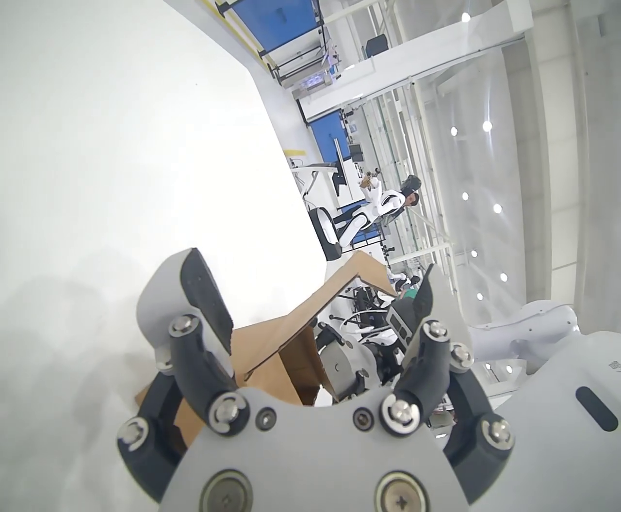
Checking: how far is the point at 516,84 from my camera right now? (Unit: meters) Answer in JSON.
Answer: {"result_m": 3.773}
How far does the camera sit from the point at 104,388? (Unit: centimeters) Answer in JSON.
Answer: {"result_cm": 12.0}
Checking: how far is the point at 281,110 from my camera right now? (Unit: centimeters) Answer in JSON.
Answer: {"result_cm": 382.4}
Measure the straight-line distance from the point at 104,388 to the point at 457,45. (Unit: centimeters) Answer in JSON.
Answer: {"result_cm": 579.1}
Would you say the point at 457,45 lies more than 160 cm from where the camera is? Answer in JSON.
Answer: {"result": true}
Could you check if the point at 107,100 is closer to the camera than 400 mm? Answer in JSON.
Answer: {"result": true}
